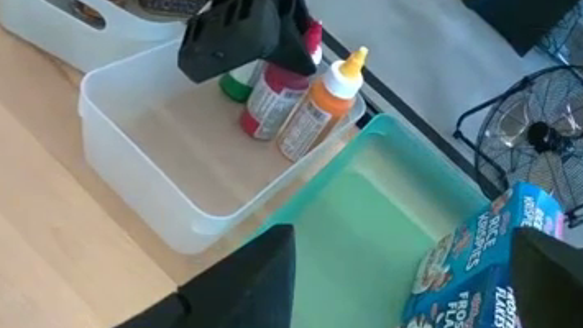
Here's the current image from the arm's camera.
depth of the spot at (156, 130) ... 42.0 centimetres
distance camera to the spot at (102, 46) ... 39.1 centimetres
depth to the spot at (59, 192) ... 36.3 centimetres
range the spot at (350, 204) to the spot at (454, 23) ... 232.5 centimetres
camera depth of the spot at (442, 46) ... 235.0 centimetres
